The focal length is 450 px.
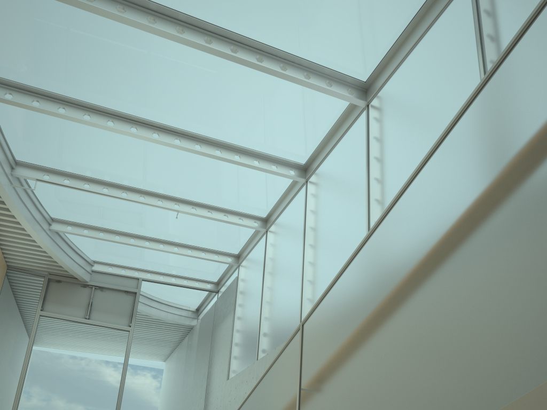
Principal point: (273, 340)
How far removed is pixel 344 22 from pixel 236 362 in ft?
19.2

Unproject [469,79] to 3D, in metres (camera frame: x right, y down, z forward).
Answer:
(1.70, -2.27, 3.93)

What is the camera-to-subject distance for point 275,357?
263 cm

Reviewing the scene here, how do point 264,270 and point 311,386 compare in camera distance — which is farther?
point 264,270

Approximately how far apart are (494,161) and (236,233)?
8.24m

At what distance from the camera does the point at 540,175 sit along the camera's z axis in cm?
115

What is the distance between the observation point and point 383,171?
502 centimetres

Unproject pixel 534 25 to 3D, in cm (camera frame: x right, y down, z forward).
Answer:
(73, -87, 126)

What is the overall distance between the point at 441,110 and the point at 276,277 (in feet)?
12.9

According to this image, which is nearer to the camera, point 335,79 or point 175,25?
point 175,25

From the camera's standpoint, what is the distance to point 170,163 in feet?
23.4

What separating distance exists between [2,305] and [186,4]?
24.6 ft

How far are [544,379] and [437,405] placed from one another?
350 mm

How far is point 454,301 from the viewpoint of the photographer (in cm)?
136

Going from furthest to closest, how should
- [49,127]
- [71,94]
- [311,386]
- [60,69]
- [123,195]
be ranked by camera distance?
1. [123,195]
2. [49,127]
3. [71,94]
4. [60,69]
5. [311,386]

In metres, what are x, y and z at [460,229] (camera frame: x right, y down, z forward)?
(0.57, -0.34, 1.39)

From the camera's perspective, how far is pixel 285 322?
22.8 feet

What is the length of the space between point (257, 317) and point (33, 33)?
5.02 meters

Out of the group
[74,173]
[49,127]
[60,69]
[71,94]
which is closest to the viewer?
[60,69]

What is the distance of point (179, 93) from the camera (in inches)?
229

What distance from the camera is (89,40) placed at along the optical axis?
5.10 m

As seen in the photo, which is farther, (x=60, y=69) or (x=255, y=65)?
(x=60, y=69)

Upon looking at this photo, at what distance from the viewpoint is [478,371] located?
1227 mm
